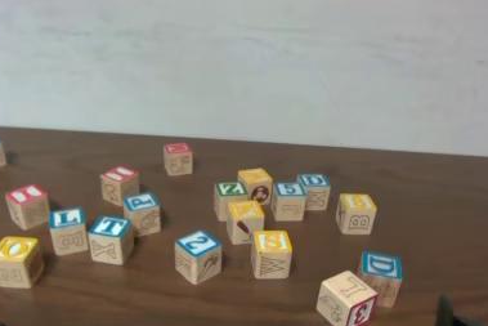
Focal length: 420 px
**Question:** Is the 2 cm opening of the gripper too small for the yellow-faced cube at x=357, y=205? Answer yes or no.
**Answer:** yes

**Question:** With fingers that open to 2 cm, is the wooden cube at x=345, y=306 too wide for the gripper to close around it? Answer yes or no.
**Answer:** yes

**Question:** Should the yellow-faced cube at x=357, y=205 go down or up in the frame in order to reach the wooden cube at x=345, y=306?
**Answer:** down

